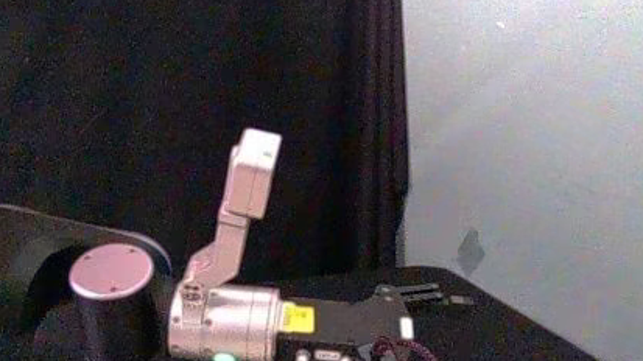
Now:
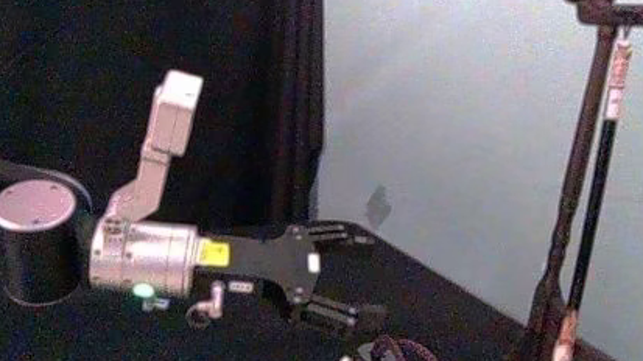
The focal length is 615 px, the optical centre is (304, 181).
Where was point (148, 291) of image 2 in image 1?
[229, 360]
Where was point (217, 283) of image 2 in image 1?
[302, 352]
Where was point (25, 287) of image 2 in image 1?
[104, 355]
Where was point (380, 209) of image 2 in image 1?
[474, 254]
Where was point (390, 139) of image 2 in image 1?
[480, 180]
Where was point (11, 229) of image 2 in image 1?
[89, 297]
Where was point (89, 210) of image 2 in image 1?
[168, 273]
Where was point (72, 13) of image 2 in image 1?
[153, 66]
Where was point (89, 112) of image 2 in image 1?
[171, 163]
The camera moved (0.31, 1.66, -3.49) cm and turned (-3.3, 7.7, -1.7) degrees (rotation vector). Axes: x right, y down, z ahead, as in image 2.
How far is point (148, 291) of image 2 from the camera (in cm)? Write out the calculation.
Same point in image 1: (229, 360)
Lens distortion: small
With the camera's turn undone = (229, 360) rotated by (3.3, -7.7, 1.7) degrees = (140, 323)
Shift in y = 323 - 291 = 32 px
Pixels from centre = 323 - 181 = 142 px
Depth = (focal length × move down - pixels from centre × move ahead) / shift = (615 × 1.66 - 142 × (-3.49)) / 32 = (1020.9 - (-495.58)) / 32 = 1516.48 / 32 = 47.4 cm
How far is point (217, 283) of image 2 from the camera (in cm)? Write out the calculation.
Same point in image 1: (302, 352)
Lens distortion: small
With the camera's turn undone = (302, 352) rotated by (3.3, -7.7, 1.7) degrees = (215, 315)
Shift in y = 315 - 283 = 32 px
Pixels from centre = 315 - 181 = 134 px
Depth = (focal length × move down - pixels from centre × move ahead) / shift = (615 × 1.66 - 134 × (-3.49)) / 32 = (1020.9 - (-467.66)) / 32 = 1488.56 / 32 = 46.5 cm
